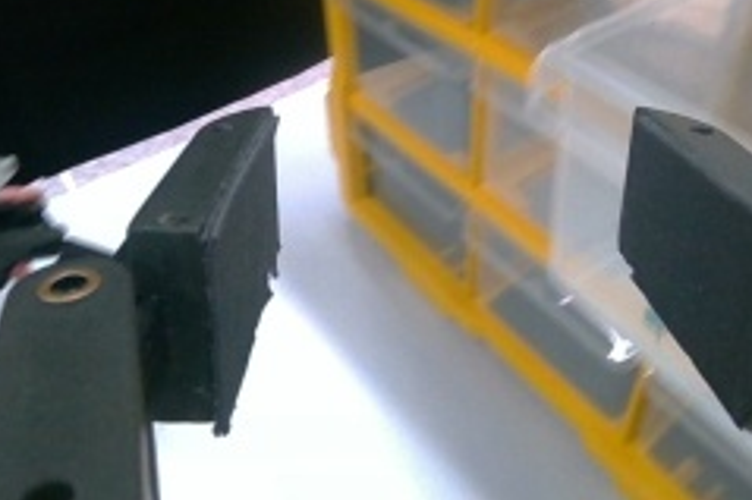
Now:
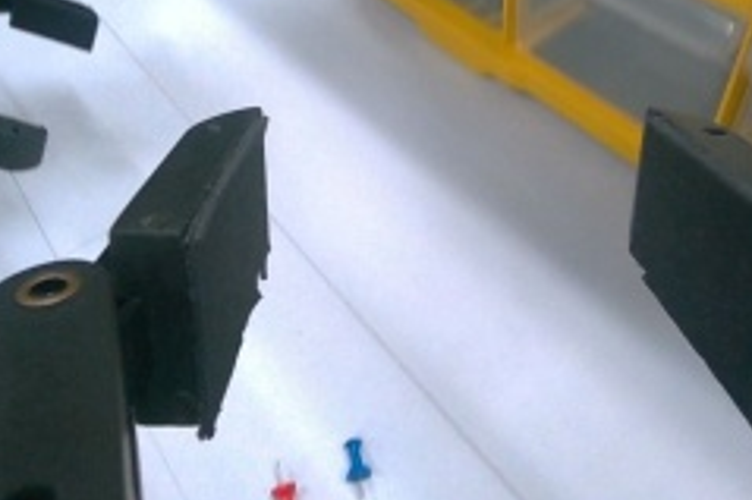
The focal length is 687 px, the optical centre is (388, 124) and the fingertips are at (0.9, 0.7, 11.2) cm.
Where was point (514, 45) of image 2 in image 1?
[475, 299]
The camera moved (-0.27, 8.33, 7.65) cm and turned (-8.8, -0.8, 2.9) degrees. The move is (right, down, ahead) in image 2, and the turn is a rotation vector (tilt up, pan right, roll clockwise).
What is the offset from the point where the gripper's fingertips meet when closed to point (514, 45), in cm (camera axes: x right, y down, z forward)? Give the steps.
Same point in image 1: (475, 299)
Lens distortion: small
With the camera's turn undone = (475, 299) rotated by (8.8, 0.8, -2.9) degrees = (488, 186)
Shift in y = 186 - 45 = 141 px
Pixels from centre = 186 - 124 = 62 px
Depth = (focal length * move down - pixels from centre * move ahead) / shift = (687 * 8.33 - 62 * 7.65) / 141 = (5722.71 - 474.3) / 141 = 5248.41 / 141 = 37.2 cm
Right of the camera = (x - centre x) * depth / focal length = (514 - 388) * 37.2 / 687 = 6.8 cm
Down from the camera = (y - centre y) * depth / focal length = (45 - 124) * 37.2 / 687 = -4.3 cm
Offset = (right, down, depth) - fingertips = (6.8, -4.3, 37.2) - (0.9, 0.7, 11.2) = (5.9, -5.0, 26.0) cm
Between the fingers? no
